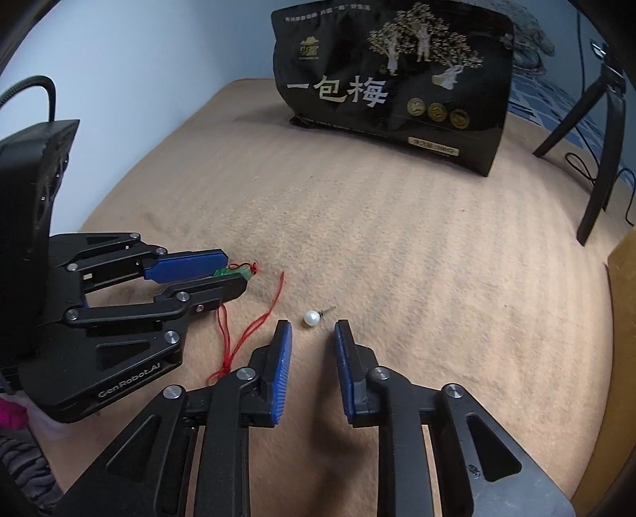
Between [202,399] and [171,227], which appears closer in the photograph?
[202,399]

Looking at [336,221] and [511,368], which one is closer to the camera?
[511,368]

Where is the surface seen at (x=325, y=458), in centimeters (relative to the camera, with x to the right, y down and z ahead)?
(0.6, 9.4, 9.1)

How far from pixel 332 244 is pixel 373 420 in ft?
0.365

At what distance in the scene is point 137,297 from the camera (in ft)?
0.541

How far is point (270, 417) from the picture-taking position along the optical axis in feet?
0.210

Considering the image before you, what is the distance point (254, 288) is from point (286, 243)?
3.7cm

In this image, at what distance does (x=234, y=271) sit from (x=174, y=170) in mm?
203

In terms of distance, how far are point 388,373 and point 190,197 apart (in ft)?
0.760

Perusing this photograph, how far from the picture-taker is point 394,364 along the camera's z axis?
0.111 meters

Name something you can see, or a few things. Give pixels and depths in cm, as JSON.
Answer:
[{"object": "short metal post", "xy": [322, 313], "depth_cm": 13.3}]

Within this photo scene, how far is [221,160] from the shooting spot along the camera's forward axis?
0.245 m

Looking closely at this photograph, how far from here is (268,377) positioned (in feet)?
0.256

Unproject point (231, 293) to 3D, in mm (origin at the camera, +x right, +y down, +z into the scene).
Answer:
(-50, 18, 145)

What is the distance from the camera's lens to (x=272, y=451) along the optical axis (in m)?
0.096

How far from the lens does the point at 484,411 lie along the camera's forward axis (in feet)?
0.168

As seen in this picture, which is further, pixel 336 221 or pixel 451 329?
pixel 336 221

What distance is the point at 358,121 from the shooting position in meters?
0.206
